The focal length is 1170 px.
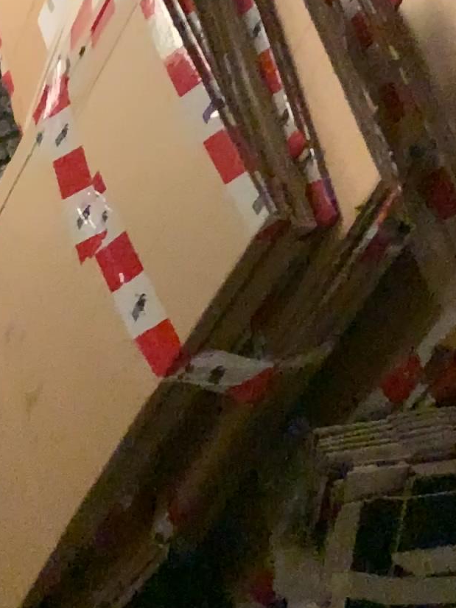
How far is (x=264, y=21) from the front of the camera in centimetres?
141

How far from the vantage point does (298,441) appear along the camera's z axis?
4.99ft

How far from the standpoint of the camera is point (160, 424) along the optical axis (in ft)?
4.84

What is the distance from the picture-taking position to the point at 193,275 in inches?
52.8

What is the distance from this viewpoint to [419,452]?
1375 millimetres

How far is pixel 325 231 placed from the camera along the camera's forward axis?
4.10ft

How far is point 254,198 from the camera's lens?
1248mm

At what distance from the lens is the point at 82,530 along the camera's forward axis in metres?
1.63

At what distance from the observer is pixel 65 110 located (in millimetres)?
1623

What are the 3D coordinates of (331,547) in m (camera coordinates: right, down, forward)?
(0.12, 0.28, 1.44)

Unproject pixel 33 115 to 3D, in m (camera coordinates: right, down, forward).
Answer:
(-0.33, -0.32, 1.95)
